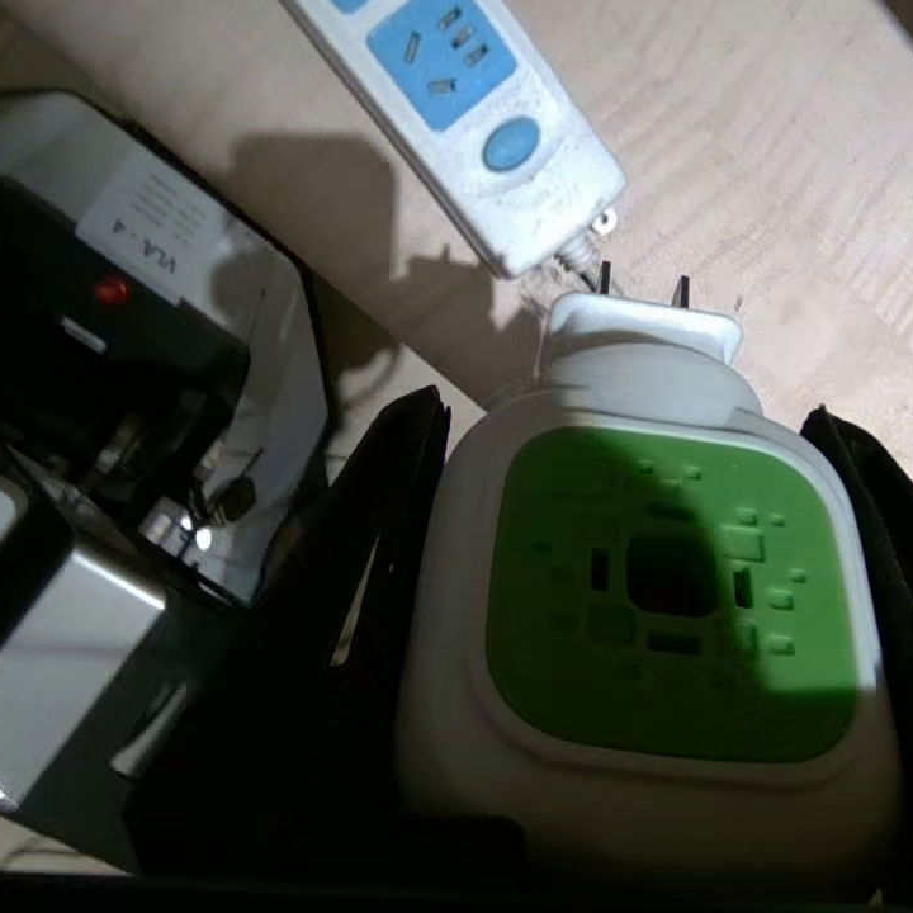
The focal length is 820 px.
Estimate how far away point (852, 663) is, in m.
0.082
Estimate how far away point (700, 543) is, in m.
0.088
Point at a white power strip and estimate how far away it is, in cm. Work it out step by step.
Pixel: (446, 74)
Endpoints: (410, 162), (543, 58)
Span in the image = sqrt((543 - 410)^2 + (162 - 58)^2) = 169 px
Real span ≈ 5.1 cm
Depth = focal length * real span / span in the image = 820 * 5.1 / 169 = 24.7 cm
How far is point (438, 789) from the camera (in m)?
0.074
